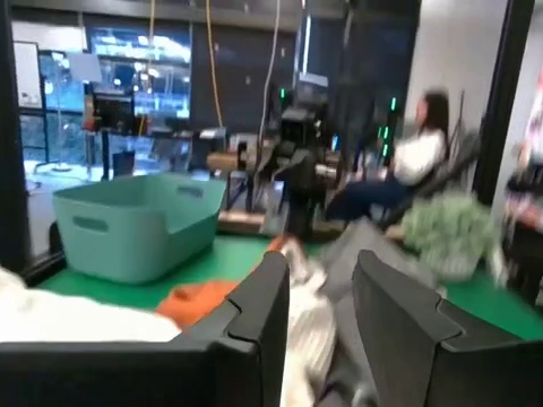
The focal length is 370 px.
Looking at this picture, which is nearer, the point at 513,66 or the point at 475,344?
the point at 475,344

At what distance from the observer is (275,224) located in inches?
28.26

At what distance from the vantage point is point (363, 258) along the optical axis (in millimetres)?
97

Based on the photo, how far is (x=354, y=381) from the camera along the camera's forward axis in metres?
0.325

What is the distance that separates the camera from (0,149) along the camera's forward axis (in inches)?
65.00

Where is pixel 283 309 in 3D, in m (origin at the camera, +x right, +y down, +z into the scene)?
(0.003, 0.024, 0.081)

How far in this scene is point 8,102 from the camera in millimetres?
1606

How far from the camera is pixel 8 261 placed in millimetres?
1772

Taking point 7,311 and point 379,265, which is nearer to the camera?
point 379,265

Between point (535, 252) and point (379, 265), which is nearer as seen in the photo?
point (379, 265)

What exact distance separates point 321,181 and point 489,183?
1.112 feet

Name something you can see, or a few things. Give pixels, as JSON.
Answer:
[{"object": "seated person", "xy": [416, 147]}]

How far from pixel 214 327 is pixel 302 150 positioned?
0.528 m

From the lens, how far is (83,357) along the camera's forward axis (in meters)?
0.036

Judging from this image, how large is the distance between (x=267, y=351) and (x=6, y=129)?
78.06 inches

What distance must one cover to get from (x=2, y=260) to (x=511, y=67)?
6.906ft

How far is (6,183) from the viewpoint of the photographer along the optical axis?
5.560ft

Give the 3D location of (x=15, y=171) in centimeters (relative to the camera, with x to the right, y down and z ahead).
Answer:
(-116.0, -14.5, 169.0)
